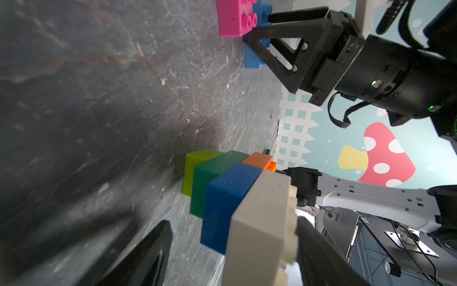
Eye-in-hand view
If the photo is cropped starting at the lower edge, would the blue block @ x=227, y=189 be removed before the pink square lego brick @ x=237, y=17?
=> yes
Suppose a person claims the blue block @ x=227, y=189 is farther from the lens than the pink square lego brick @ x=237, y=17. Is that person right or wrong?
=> wrong
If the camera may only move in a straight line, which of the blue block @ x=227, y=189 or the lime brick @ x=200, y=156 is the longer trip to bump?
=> the lime brick
